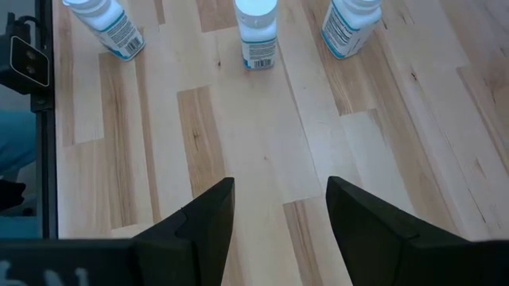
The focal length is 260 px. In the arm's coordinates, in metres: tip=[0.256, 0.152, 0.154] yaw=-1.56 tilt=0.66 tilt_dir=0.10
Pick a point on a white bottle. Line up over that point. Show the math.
White bottle: at (354, 15)
Where the gripper would land: (279, 210)
Gap right in the image ~ 0.077 m
Gap up in the image ~ 0.181 m
Image right, in the arm's axes = (cos(yaw), sin(yaw)) = (cos(-1.56), sin(-1.56)) = (0.011, -1.000)
Image up, in the arm's axes = (-sin(yaw), cos(yaw)) = (1.000, 0.011)
Move = gap right * image right + gap up * image up = 0.077 * (0.011, -1.000) + 0.181 * (1.000, 0.011) = (0.182, -0.075) m
Goal = tip + move = (0.256, 0.152) + (0.182, -0.075) = (0.438, 0.077) m
Distance to move = sqrt(0.182**2 + (-0.075)**2) = 0.197 m
Lined up before moving (within 0.02 m)? 0.197 >= 0.02, so no
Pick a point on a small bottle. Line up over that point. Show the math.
Small bottle: at (253, 26)
Where the gripper would land: (279, 210)
Gap right in the image ~ -0.020 m
Gap up in the image ~ 0.163 m
Image right, in the arm's axes = (cos(yaw), sin(yaw)) = (cos(-1.56), sin(-1.56)) = (0.011, -1.000)
Image up, in the arm's axes = (-sin(yaw), cos(yaw)) = (1.000, 0.011)
Move = gap right * image right + gap up * image up = -0.020 * (0.011, -1.000) + 0.163 * (1.000, 0.011) = (0.163, 0.022) m
Goal = tip + move = (0.256, 0.152) + (0.163, 0.022) = (0.419, 0.174) m
Distance to move = sqrt(0.163**2 + 0.022**2) = 0.164 m
Lined up before moving (within 0.02 m)? 0.164 >= 0.02, so no
